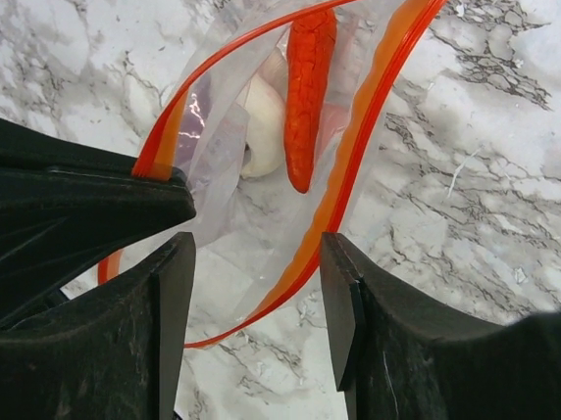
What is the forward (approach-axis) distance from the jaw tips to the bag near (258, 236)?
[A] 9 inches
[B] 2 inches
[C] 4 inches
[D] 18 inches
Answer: C
